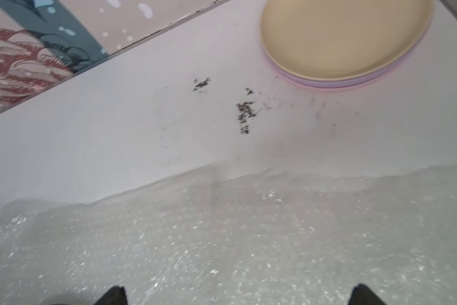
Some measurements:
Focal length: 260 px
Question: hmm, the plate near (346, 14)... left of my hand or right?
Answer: right

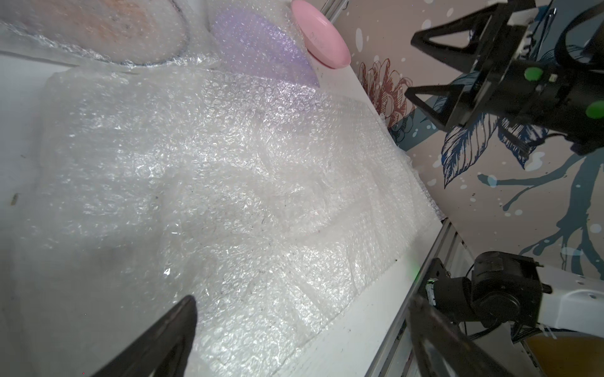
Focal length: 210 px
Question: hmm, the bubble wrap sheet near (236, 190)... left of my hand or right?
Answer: left

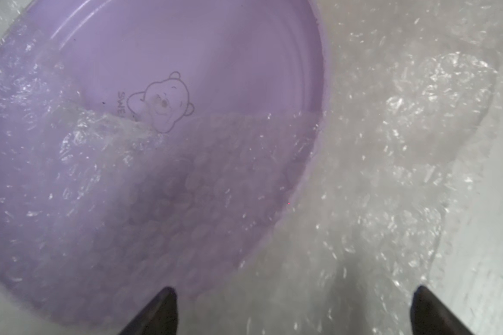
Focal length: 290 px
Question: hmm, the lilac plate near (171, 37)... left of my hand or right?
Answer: left

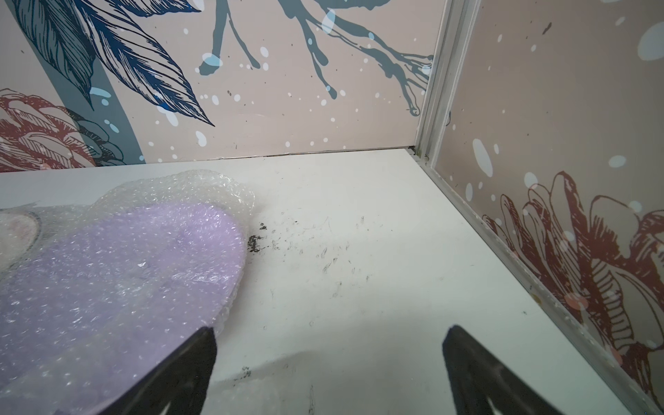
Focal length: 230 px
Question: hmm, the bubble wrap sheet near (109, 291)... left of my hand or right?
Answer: left

